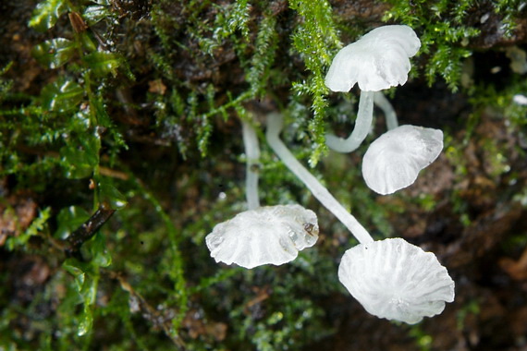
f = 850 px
line length the mushroom stem at (x=312, y=180) to the small twig at (x=87, y=230) - 2 cm
the translucent mushroom cap at (x=397, y=280) z-depth - 6 cm
distance between the cluster of white mushrooms at (x=384, y=173) and the white mushroom at (x=261, y=223) - 1 cm
